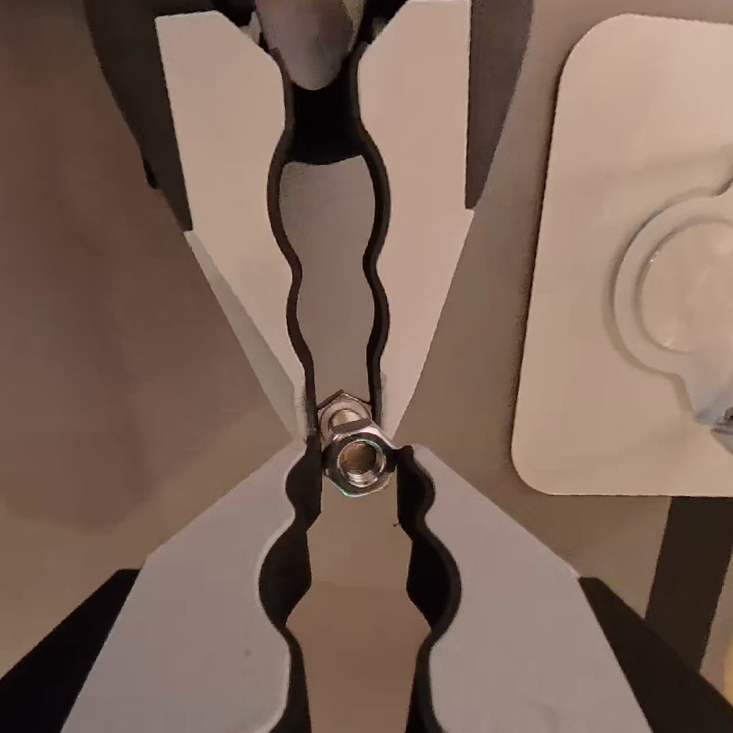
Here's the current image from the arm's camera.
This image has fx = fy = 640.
How much farther off is the spot at pixel (x=28, y=249) than the spot at pixel (x=198, y=240)?
A. 15.6 cm
B. 24.8 cm
C. 9.8 cm

A

How far into the scene is the spot at pixel (x=200, y=300), counting from the camera?
A. 32.7 cm
B. 68.4 cm

A

Could you check if the spot at pixel (x=655, y=355) is closer to the camera than 60 cm?
A. No
B. Yes

B

